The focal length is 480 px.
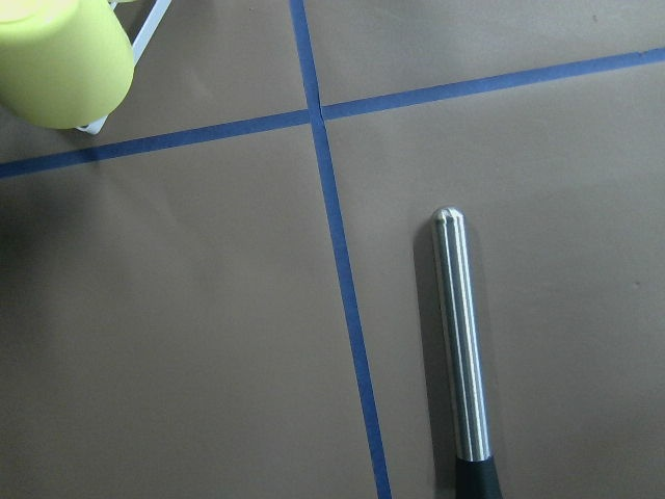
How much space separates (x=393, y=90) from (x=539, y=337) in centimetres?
20.4

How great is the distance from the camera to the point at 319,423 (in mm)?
347

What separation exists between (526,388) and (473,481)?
75 millimetres

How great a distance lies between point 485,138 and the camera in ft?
1.115

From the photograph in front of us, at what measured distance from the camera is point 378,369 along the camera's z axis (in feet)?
1.134

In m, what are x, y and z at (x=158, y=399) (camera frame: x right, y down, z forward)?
(-0.124, 0.105, 0.343)

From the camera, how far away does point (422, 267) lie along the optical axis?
0.343 metres

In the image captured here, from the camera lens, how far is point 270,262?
341 millimetres

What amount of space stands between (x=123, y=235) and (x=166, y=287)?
0.154 ft

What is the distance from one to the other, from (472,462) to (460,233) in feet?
0.515

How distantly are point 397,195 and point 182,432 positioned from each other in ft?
0.747

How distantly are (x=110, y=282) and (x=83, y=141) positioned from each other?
99 mm

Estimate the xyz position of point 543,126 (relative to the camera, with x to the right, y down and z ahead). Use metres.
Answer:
(0.148, -0.089, 0.340)

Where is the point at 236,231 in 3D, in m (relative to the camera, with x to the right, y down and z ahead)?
(-0.068, -0.015, 0.339)

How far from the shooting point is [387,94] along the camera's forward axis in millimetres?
337

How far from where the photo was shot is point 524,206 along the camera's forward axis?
13.48 inches

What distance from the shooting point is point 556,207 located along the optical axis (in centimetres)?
34.3

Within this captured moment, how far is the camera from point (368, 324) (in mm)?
344
